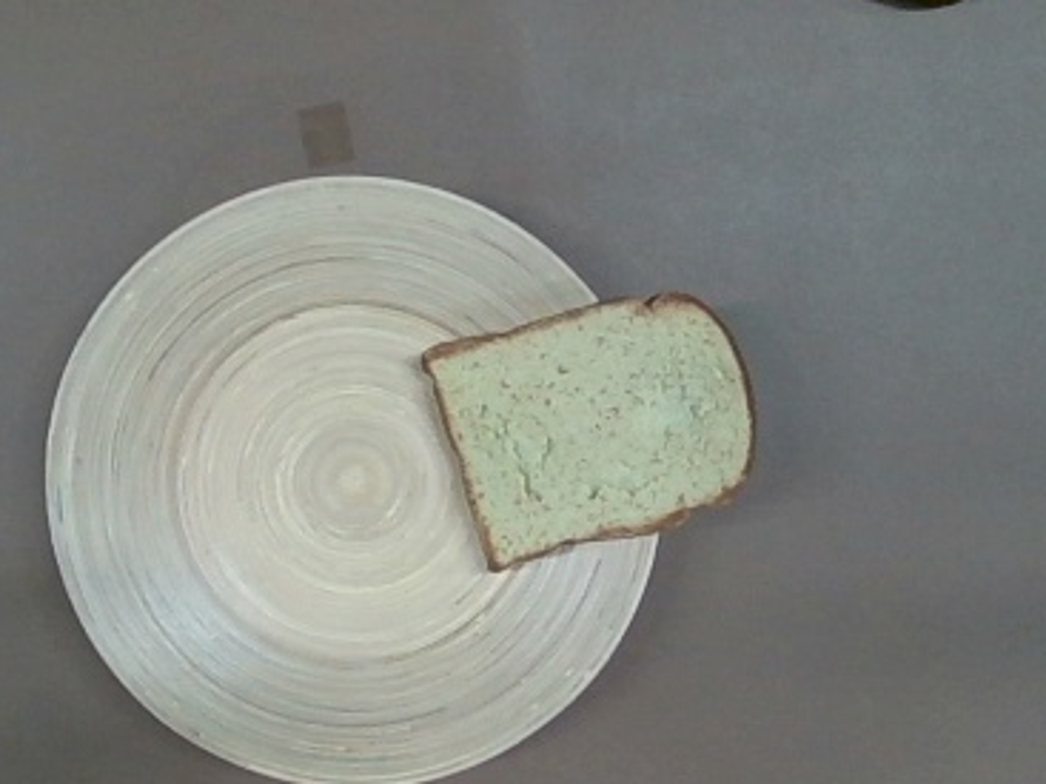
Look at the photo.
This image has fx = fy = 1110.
Query: What would you say the width of the bread at (599, 423) is? Give it in mm. Leave out the unit.
Result: 140
Query: How far off is the bread at (599, 423) from the plate at (263, 537)? Give it in mm. Leave out the unit.
Result: 181
Query: What's the camera's distance to the plate? Give it in mm. Leave out the unit.
Result: 573
